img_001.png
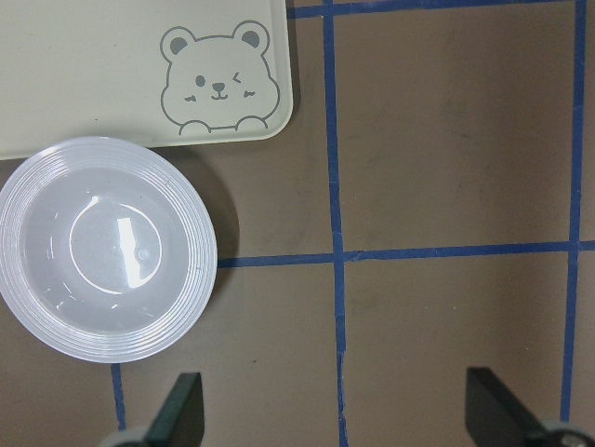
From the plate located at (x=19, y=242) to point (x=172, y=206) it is 15.7 cm.
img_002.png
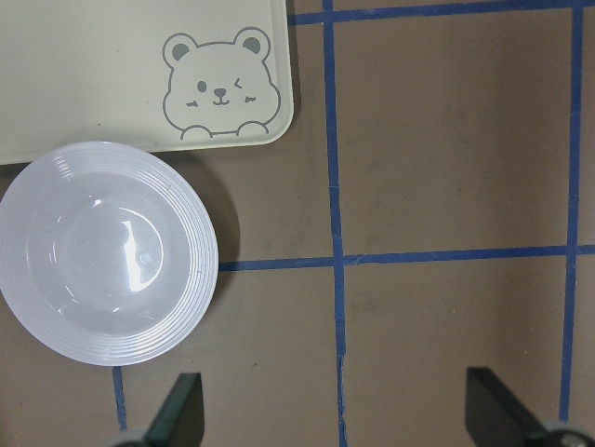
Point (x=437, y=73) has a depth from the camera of 41.4 cm.
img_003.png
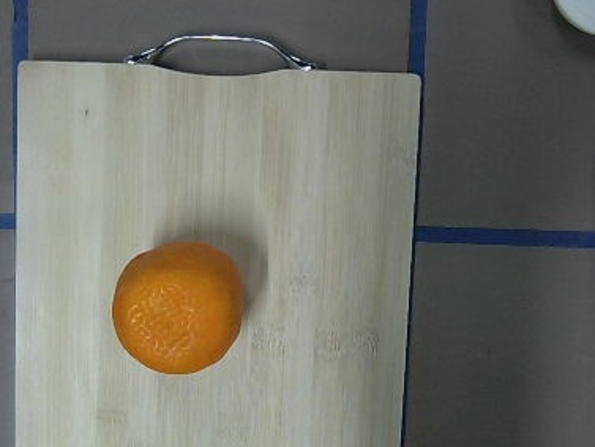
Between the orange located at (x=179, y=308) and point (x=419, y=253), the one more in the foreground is the orange located at (x=179, y=308).
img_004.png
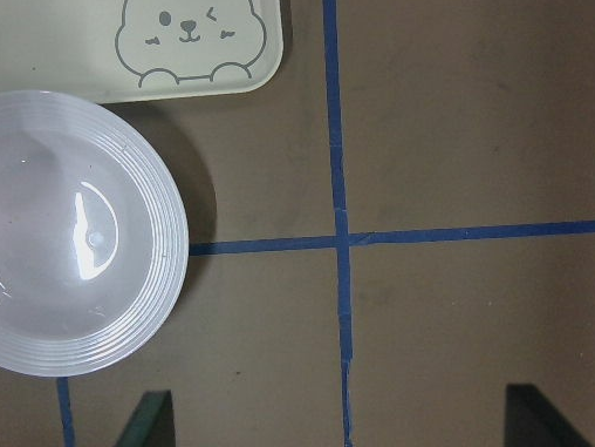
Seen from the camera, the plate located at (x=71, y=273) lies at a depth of 44.8 cm.
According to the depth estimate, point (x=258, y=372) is 46.8 cm from the camera.
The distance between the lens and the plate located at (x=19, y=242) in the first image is 42.0 cm.
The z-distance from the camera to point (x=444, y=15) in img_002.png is 40.6 cm.
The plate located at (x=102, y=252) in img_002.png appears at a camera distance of 44.7 cm.
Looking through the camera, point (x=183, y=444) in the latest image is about 48.5 cm away.
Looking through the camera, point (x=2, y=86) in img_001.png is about 42.1 cm away.
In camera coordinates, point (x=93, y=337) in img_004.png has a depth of 43.8 cm.
